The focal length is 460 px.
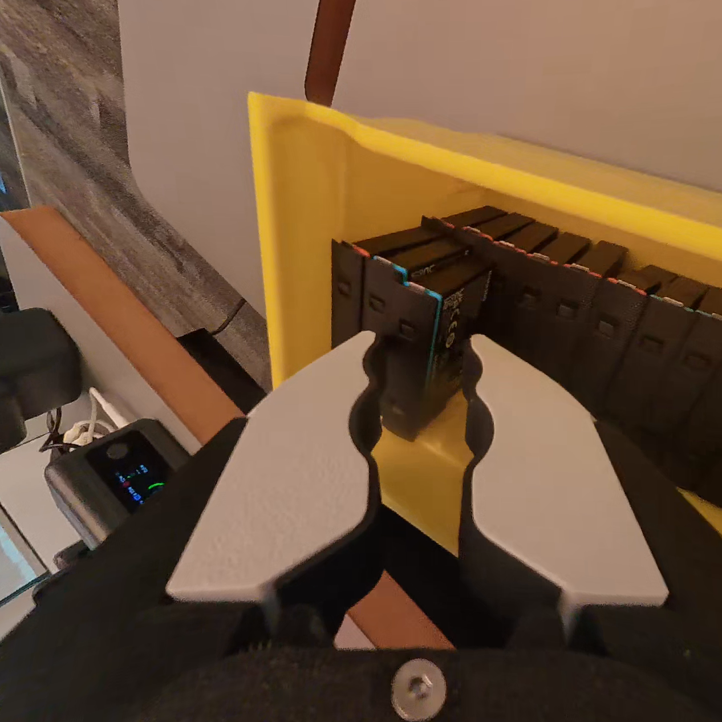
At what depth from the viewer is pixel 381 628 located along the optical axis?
0.773 ft

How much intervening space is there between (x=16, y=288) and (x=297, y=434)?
1.317 feet

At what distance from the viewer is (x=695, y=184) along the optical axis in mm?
135

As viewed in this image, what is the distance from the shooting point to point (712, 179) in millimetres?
131

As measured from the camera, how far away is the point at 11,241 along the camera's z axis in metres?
0.354

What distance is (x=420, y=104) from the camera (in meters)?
0.194

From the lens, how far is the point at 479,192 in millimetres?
181

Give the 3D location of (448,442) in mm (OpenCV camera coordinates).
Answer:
(33, 29, 161)

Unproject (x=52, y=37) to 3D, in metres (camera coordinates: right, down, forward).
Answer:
(-1.058, -1.135, 1.840)

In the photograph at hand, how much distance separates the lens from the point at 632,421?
138 millimetres

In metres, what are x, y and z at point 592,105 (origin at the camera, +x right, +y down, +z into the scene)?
(0.080, -0.086, 0.148)

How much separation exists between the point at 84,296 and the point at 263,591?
0.307 m

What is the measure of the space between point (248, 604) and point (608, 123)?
0.172 m

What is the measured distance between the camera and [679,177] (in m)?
0.137

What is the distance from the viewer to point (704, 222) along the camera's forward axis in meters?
0.059
